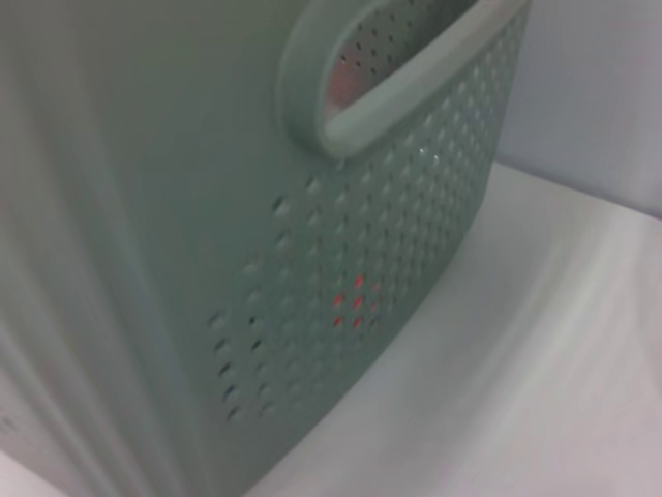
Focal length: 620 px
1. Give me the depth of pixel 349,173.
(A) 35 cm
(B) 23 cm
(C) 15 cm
(C)
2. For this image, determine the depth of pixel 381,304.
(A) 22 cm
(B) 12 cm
(A)
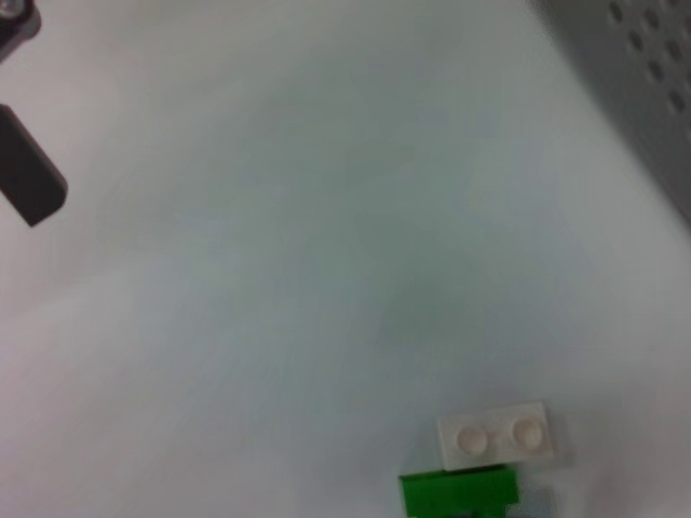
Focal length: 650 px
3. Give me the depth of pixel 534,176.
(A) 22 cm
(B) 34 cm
(A)
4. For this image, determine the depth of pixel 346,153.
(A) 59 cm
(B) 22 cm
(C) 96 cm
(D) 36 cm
(B)
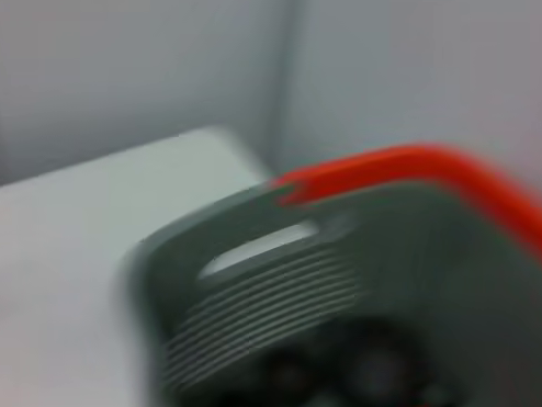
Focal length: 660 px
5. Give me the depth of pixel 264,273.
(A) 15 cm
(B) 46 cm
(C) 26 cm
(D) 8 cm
(B)
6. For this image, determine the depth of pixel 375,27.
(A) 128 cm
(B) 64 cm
(B)
